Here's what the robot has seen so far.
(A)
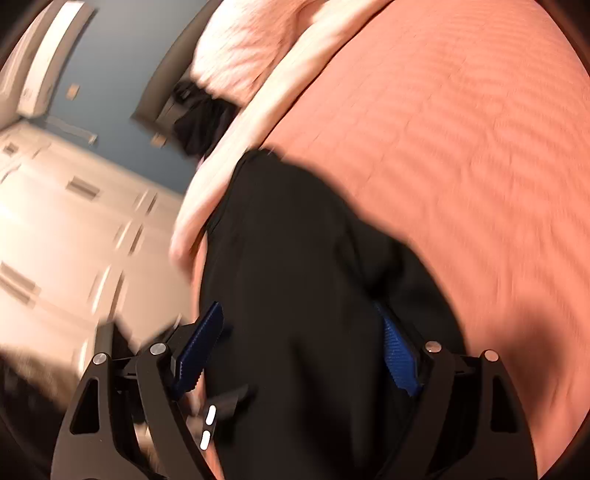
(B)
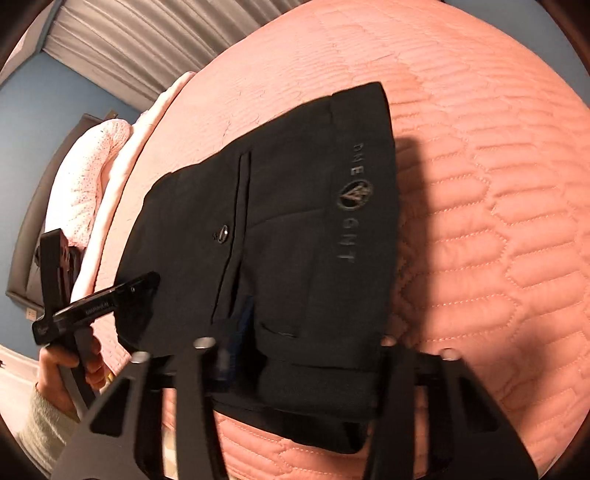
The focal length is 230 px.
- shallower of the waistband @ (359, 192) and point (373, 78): waistband @ (359, 192)
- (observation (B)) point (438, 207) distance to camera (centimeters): 9.2
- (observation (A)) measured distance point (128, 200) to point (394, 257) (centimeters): 148.1
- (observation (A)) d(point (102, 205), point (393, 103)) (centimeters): 140.0
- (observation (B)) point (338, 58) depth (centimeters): 18.6
